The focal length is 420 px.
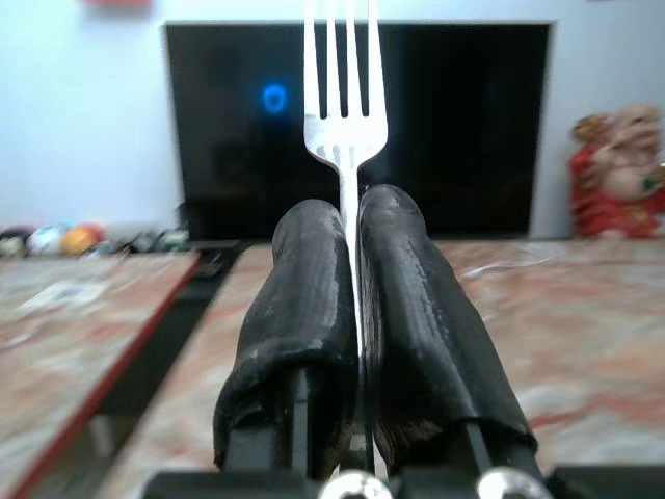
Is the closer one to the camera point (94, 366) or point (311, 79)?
point (311, 79)

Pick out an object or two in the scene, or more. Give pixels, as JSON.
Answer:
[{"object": "large dark screen", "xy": [447, 125]}]

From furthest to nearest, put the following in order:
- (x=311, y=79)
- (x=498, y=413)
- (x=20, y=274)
(x=20, y=274) → (x=311, y=79) → (x=498, y=413)

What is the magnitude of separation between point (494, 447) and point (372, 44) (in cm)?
11.9

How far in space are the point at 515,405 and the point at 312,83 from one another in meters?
0.109

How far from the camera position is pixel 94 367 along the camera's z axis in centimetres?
51.6

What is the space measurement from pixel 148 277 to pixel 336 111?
32.20 inches

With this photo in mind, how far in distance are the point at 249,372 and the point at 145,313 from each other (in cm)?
66.9

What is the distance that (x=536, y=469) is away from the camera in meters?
0.071

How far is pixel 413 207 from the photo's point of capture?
0.322 ft

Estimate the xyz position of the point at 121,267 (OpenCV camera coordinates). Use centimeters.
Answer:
(-45.3, 5.0, 90.0)

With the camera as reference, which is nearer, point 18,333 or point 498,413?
point 498,413

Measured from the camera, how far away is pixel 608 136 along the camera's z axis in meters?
1.130

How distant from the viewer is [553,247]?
1.021 meters

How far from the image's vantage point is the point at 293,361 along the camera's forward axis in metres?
0.068

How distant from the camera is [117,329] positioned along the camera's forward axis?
61.1 cm

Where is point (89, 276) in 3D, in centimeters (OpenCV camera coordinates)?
(-49.5, 6.5, 85.6)

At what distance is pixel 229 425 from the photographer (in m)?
0.072
